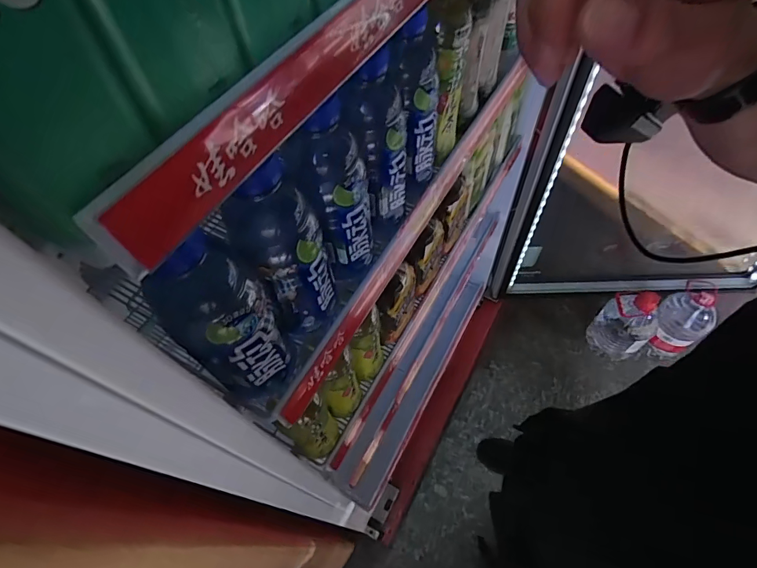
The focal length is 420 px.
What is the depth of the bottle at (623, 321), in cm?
135.8
